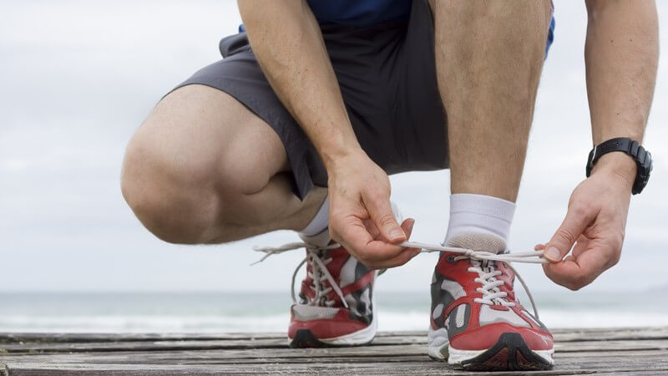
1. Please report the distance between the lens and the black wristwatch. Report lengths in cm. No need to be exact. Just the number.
135
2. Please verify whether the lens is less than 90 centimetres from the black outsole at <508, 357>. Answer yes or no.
no
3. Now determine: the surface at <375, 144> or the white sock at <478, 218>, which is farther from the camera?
surface at <375, 144>
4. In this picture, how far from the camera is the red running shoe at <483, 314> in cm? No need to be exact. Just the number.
133
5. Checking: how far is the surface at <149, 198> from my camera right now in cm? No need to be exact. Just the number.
147
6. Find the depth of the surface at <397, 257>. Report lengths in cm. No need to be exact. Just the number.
126
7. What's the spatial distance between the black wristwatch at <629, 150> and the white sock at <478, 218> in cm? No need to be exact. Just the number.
19
